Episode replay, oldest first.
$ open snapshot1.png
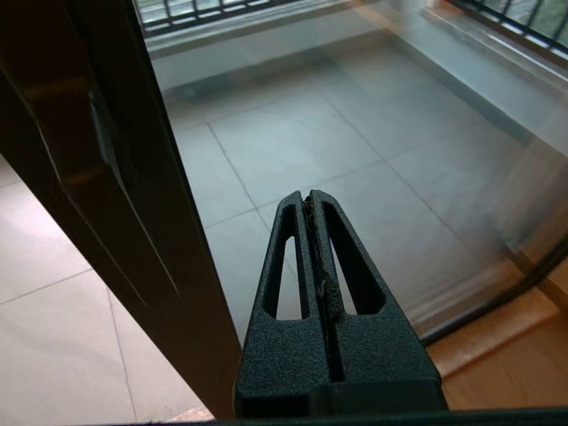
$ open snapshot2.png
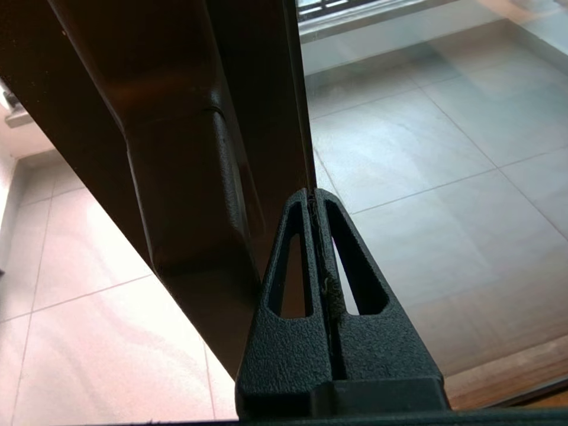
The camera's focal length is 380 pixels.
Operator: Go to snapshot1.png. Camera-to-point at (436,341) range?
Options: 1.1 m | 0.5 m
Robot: 1.1 m
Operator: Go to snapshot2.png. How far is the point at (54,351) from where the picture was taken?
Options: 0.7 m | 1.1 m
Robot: 1.1 m
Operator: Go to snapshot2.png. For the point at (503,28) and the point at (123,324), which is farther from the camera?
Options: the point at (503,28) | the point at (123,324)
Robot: the point at (503,28)
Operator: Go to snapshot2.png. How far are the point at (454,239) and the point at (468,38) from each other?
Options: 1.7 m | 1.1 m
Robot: 1.1 m
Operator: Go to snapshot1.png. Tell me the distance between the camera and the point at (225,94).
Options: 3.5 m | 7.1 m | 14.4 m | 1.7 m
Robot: 1.7 m
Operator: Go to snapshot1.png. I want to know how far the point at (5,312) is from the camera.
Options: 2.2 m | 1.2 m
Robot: 1.2 m
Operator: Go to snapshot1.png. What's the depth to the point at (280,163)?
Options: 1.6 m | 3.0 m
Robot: 1.6 m
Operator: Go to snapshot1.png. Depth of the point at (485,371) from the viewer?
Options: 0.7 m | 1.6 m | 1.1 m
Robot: 1.1 m
